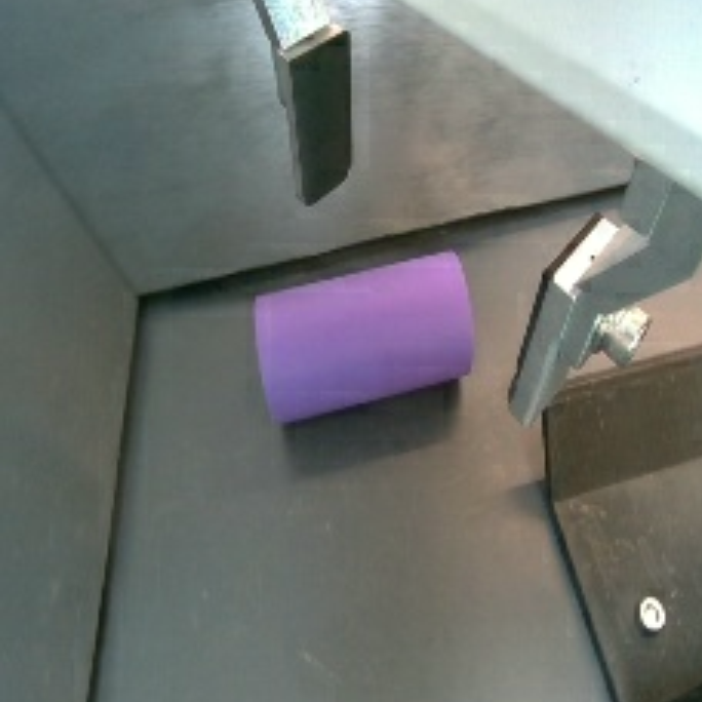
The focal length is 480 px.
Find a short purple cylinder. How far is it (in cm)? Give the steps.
Position in the image: (374, 334)
Edge pixels: (261, 363), (470, 310)
Size in the image = √((470 − 261)² + (363 − 310)²) = 216 px
Physical size ≈ 9.8 cm
Depth = focal length × physical size / size in the image = 480 × 9.8 / 216 = 21.8 cm
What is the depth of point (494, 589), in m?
0.21
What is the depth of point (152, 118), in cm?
28.1
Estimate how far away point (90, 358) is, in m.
0.25
